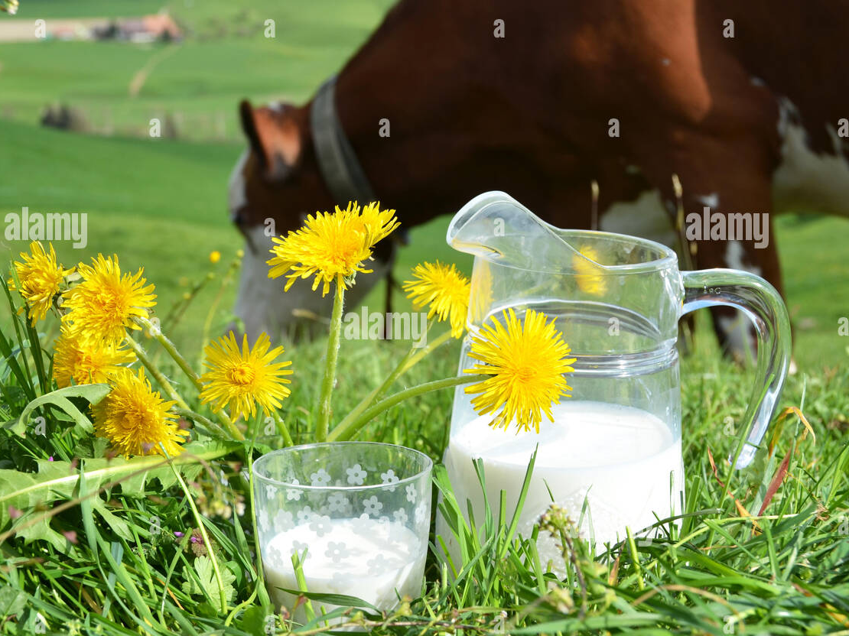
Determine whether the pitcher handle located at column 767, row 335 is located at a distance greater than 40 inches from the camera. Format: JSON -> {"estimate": false}
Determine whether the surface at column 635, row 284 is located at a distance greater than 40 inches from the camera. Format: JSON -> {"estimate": false}
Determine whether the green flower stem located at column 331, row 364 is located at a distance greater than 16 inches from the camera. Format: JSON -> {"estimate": true}
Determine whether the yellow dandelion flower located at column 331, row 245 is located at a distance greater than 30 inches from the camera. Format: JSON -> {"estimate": false}
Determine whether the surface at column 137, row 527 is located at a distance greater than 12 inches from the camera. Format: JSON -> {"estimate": true}
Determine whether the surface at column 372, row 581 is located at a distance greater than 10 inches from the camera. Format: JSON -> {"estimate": true}
